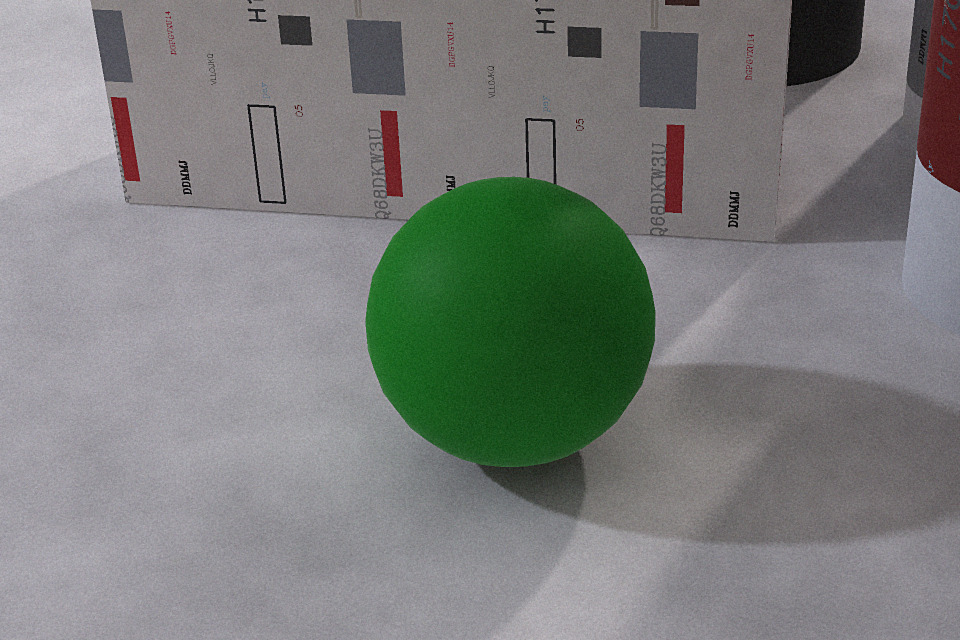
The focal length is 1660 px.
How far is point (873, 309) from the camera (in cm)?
44.4
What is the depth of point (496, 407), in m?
0.356
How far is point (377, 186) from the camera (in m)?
0.489
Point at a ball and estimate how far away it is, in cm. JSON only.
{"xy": [510, 322], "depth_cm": 35.0}
